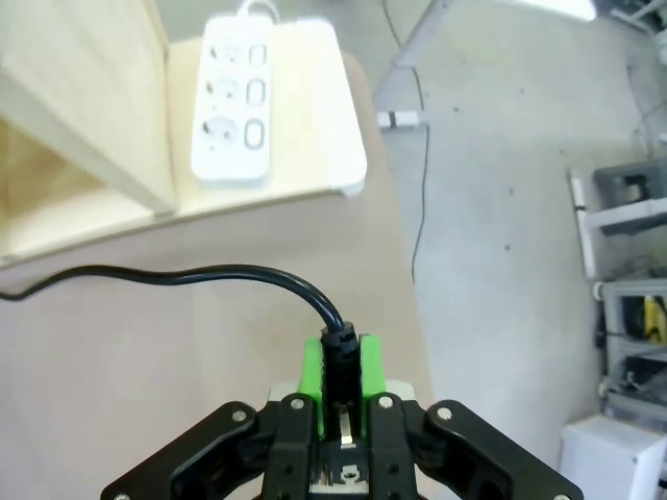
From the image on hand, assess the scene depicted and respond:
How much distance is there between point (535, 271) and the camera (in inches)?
57.56

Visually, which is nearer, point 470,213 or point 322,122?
point 322,122

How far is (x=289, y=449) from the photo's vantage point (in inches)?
3.31

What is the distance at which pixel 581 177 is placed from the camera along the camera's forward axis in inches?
60.89

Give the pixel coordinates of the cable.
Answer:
[198, 277]

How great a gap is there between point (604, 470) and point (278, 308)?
1707 millimetres

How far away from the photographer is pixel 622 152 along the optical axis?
1.630 metres

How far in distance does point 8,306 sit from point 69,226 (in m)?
0.179

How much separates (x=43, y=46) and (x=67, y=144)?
0.050 metres

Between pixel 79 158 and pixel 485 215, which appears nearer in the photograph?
pixel 79 158

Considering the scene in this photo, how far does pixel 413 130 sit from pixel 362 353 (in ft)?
4.664

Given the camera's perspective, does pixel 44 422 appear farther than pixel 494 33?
No

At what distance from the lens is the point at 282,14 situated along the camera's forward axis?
131.2 centimetres

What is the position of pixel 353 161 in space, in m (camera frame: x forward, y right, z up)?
(0.362, 0.019, 0.094)

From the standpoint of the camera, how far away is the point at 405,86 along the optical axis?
1.418 m

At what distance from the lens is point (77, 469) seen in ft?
1.115

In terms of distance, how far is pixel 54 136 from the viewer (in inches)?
4.79

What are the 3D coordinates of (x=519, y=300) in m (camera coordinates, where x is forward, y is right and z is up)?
(1.441, 0.774, -0.177)
